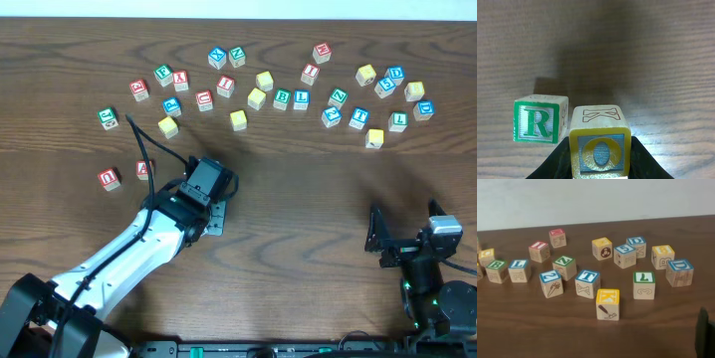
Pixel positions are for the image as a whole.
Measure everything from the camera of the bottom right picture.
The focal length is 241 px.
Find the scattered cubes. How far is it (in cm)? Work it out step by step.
Location: (587, 282)
Opposite edges: (587, 270), (587, 297)
Span in the image = 297 - 270 = 27 px
Physical span ~ 4.2 cm
Distance = focal length * physical span / span in the image = 241 * 4.2 / 27 = 37.5 cm
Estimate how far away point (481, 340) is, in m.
0.32
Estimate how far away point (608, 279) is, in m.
0.40
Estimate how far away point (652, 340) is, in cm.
29.0
